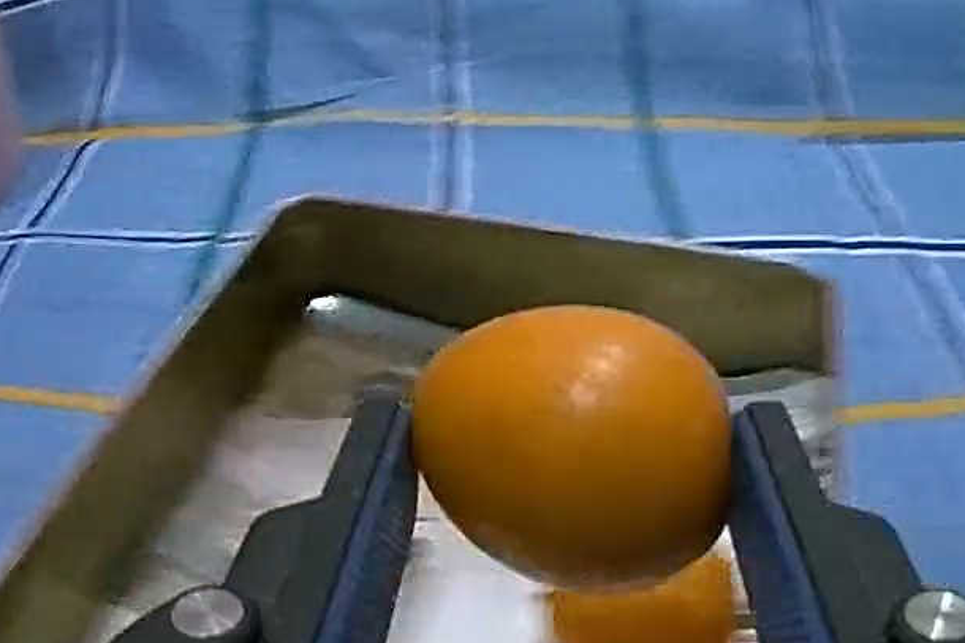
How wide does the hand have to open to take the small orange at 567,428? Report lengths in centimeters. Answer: 3.6 centimetres
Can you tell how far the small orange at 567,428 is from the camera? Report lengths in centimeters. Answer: 10.2 centimetres
